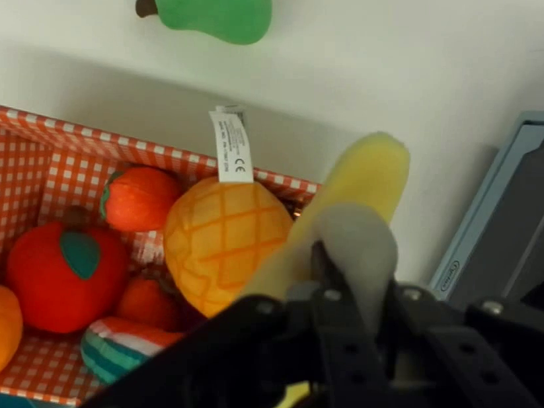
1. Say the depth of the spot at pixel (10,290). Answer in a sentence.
The depth is 31.1cm.
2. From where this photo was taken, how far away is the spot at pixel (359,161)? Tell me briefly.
About 17.9cm.
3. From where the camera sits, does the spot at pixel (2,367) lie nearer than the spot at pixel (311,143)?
yes
